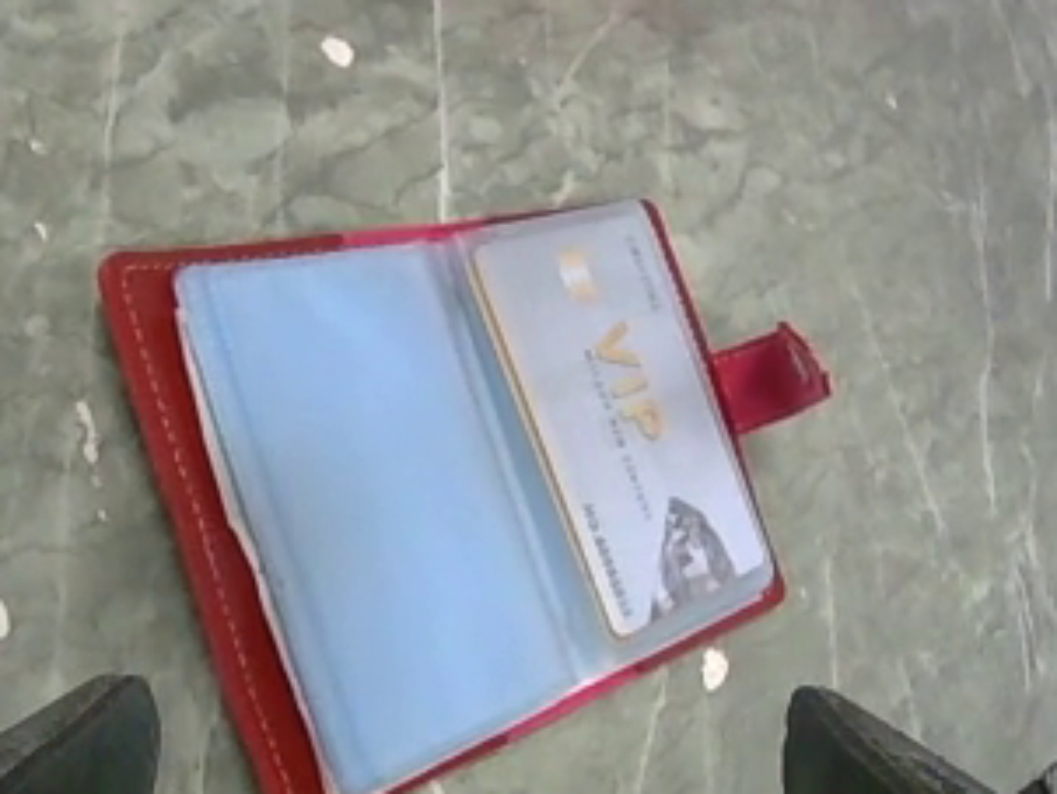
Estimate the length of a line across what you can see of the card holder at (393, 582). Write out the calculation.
Actual size ≈ 10.0 cm
Edge pixels: (427, 229), (579, 702)
Size in pixels = √((579 - 427)² + (702 - 229)²) = 497 px
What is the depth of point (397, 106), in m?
0.29
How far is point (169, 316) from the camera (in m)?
0.23
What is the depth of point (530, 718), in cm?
27.0
